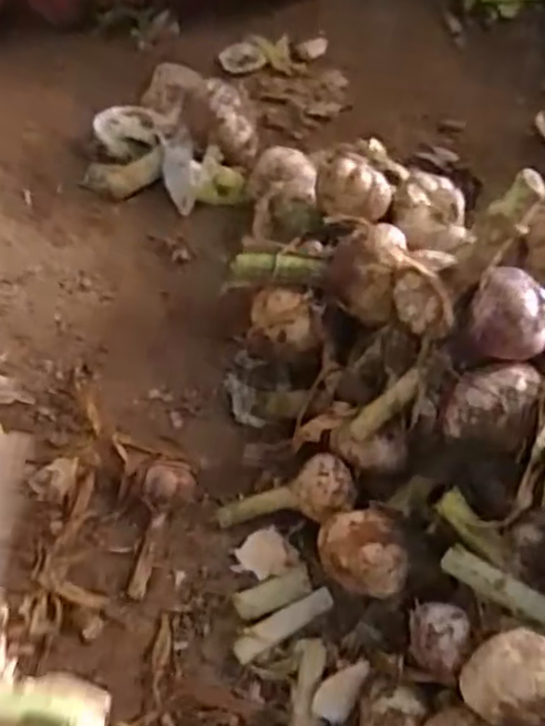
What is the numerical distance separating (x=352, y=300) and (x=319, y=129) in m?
0.26

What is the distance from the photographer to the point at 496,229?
0.35 metres

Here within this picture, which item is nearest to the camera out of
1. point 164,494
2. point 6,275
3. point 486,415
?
point 486,415

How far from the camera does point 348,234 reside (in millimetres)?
465

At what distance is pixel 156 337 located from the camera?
1.735 ft

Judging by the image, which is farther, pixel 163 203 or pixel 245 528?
pixel 163 203

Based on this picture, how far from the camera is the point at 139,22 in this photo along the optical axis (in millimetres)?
711

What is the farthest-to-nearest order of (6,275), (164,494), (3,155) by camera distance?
(3,155) > (6,275) > (164,494)

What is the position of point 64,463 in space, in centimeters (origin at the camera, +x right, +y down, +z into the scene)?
(-13.5, 6.7, 45.6)

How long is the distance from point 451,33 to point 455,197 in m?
0.35

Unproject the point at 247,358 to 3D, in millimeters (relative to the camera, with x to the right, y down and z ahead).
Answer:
(-17, -2, 503)

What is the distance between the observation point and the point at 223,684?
37.8 centimetres

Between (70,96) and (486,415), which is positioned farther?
(70,96)

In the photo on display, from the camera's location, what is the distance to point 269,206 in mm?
527

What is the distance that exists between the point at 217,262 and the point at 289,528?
23.3cm

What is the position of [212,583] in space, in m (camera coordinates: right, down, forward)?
(-0.037, 0.136, 0.417)

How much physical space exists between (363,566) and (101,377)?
0.790 feet

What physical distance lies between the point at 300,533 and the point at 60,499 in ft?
0.51

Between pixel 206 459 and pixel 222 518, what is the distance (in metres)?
0.05

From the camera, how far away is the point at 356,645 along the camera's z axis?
15.08 inches

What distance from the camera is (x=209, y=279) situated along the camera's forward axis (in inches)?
21.98

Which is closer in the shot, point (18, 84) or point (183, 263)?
point (183, 263)

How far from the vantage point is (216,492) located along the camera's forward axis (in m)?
0.45
